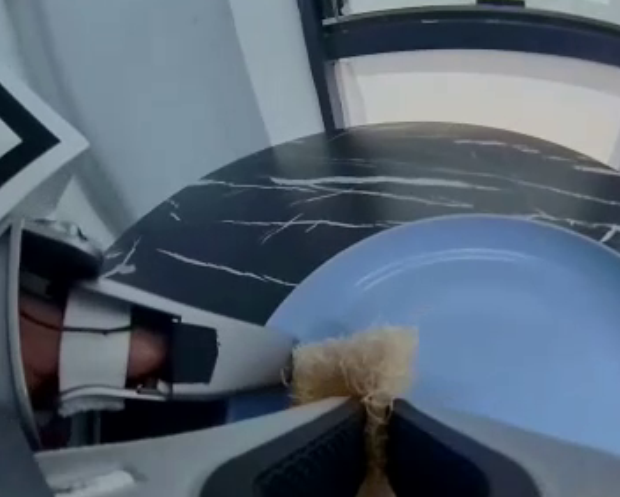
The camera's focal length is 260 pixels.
> Give the pixel coordinates of the sponge.
[353, 365]
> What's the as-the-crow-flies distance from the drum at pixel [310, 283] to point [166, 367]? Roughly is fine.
I'd need a view that shows the drum, and this one doesn't.
